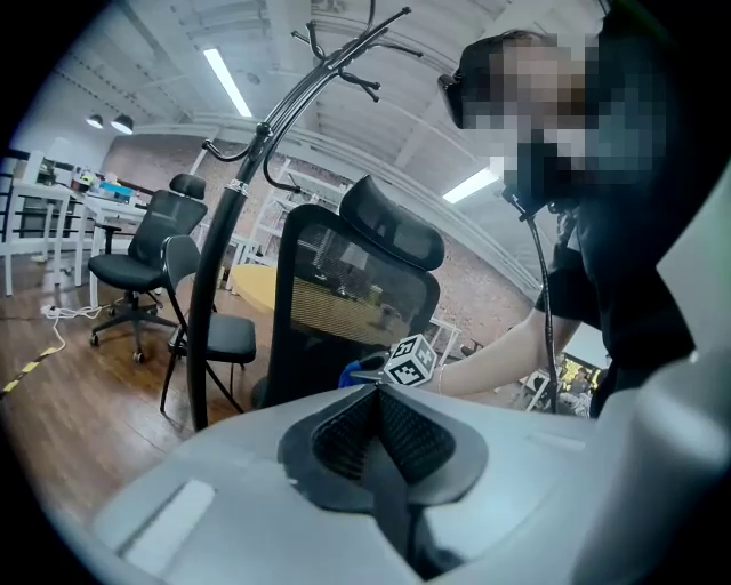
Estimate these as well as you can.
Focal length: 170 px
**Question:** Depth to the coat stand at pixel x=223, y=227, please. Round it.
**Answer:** It's roughly 26 centimeters from the lens.

